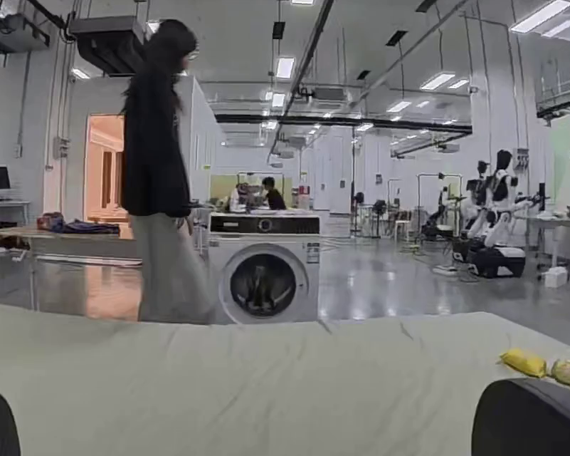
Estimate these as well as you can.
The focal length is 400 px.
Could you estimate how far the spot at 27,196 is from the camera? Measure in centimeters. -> Around 582.8 centimeters.
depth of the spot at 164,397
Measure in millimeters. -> The camera is 682 millimeters from the spot at 164,397.
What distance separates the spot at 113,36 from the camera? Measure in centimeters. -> Around 518.4 centimeters.
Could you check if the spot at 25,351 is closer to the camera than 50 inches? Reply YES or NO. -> YES
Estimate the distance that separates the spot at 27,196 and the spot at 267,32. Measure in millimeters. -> Just about 6153 millimeters.
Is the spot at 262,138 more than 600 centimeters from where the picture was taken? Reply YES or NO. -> YES
